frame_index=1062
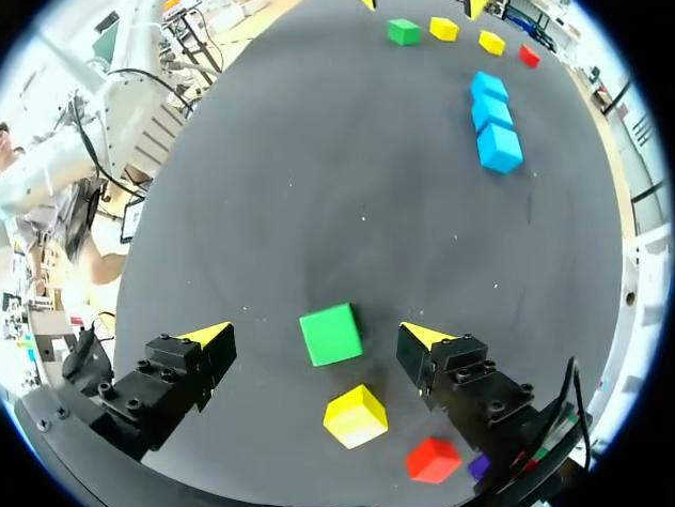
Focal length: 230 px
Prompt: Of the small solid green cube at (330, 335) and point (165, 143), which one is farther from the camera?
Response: point (165, 143)

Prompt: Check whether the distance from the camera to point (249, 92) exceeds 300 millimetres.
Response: no

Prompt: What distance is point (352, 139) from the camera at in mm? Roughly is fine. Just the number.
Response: 169

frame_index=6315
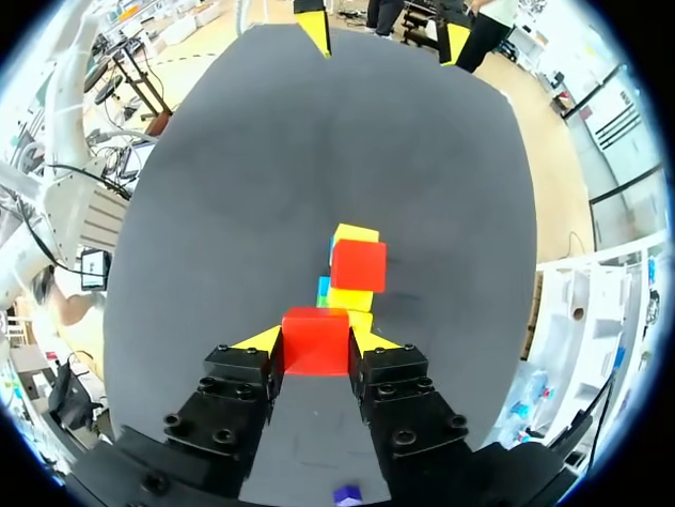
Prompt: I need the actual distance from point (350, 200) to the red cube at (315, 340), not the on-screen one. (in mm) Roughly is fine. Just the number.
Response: 192

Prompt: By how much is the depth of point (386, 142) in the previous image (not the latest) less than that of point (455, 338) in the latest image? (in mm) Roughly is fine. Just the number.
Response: 84

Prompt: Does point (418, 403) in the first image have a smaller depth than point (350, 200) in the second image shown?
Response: yes

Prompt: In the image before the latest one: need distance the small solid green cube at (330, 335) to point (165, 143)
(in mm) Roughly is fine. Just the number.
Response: 584

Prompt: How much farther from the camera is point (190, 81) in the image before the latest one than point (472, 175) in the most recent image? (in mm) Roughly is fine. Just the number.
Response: 934

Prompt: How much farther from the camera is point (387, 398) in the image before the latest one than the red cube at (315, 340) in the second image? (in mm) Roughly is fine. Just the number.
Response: 37

